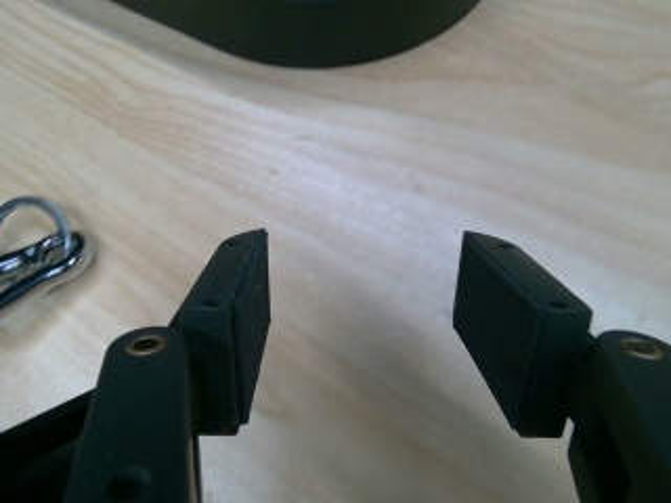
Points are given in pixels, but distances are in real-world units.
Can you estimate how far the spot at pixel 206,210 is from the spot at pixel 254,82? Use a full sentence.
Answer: The distance from the spot at pixel 254,82 to the spot at pixel 206,210 is 5.2cm.
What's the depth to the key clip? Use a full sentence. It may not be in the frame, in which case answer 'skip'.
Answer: From the viewpoint of this photo, the key clip is 13.3cm away.
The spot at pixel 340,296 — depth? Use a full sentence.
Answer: The range from the camera to the spot at pixel 340,296 is 13.6cm.
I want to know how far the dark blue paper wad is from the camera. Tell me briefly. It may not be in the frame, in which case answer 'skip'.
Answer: skip
